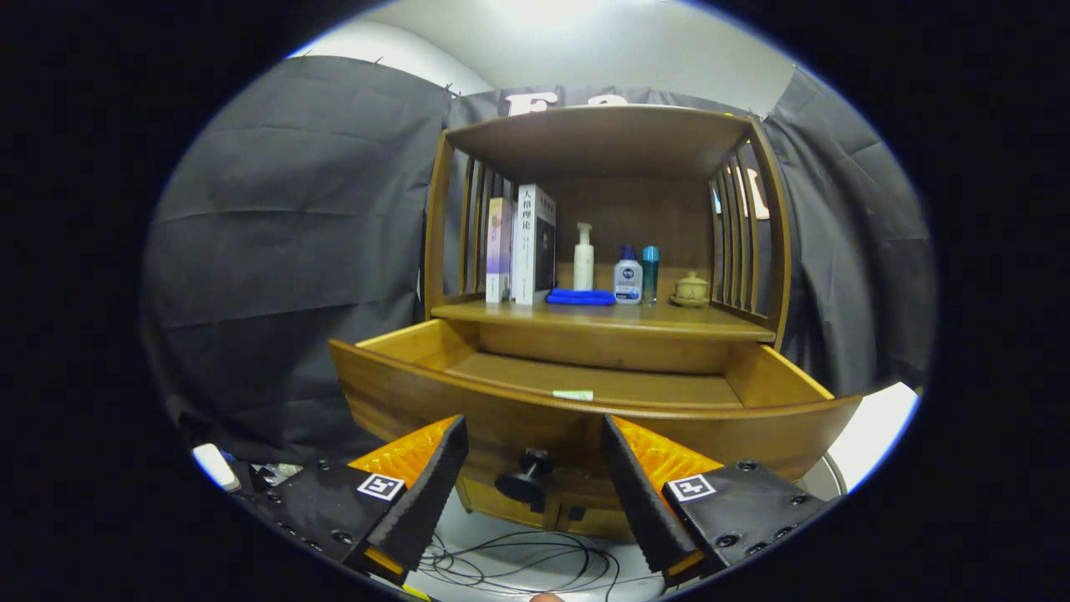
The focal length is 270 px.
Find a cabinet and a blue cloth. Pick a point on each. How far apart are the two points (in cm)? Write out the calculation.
Cabinet: at (602, 252), depth: about 66.7 cm
Blue cloth: at (580, 296), depth: about 53.6 cm
Difference across the image: about 15.8 cm
Depth difference = 66.7 - 53.6 = 13.1 cm
Distance = sqrt(difference across the image^2 + depth difference^2) = sqrt(15.8^2 + 13.1^2) = 20.5 cm
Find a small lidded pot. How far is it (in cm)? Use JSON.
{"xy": [691, 289], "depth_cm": 50.9}
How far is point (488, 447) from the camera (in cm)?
19.2
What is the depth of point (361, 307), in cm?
80.7
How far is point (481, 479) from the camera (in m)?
0.210
